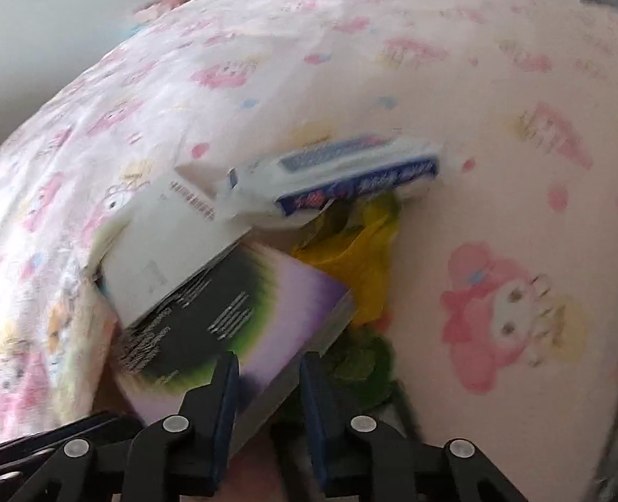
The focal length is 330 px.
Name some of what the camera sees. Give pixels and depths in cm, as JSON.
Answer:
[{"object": "soft pink cartoon-print blanket", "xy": [461, 84], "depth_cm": 28.9}]

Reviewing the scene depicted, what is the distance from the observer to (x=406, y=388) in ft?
0.51

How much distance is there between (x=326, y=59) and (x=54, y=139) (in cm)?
45.4

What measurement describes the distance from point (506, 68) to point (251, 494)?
18.15 inches

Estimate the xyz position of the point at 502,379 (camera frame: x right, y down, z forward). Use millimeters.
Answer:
(105, 65, 145)

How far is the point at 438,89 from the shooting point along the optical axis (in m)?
0.29

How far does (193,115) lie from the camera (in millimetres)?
315

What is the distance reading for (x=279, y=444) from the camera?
0.459 ft

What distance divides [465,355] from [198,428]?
0.14 meters

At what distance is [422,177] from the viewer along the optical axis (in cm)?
19.6

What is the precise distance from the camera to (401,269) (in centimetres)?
19.3

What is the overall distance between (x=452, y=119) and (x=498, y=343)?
197 mm

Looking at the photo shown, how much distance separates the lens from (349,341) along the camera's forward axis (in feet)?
0.52

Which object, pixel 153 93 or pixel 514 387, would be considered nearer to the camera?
pixel 514 387

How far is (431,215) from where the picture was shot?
0.21m

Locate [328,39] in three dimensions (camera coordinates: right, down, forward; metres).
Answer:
(0.035, -0.292, 0.391)

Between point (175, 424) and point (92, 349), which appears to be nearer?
point (175, 424)

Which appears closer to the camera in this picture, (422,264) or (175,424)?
(175,424)
